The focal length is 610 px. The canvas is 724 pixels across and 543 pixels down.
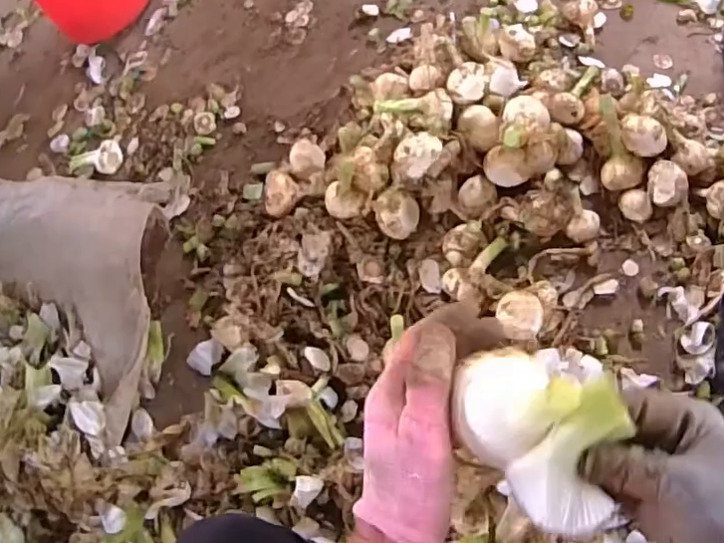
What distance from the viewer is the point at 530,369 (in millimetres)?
302

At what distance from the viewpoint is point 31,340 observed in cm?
84.7

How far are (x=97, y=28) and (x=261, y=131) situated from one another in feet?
1.56

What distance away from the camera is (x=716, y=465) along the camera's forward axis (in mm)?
252

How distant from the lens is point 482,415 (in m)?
0.30

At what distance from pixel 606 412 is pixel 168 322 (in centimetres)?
72.5

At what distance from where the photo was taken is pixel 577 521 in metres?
0.27

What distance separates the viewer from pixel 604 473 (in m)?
0.28

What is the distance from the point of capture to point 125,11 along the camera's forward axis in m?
1.08

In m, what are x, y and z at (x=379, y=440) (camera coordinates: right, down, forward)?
(0.006, 0.088, 0.314)

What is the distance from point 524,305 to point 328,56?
55.6 cm

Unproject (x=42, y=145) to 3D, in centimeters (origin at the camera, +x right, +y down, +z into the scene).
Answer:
(-63.7, -21.9, 105.8)

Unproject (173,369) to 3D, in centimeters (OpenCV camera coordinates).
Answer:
(-27.4, 14.1, 84.3)

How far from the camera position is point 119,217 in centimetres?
81.5

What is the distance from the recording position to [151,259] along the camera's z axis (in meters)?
0.90
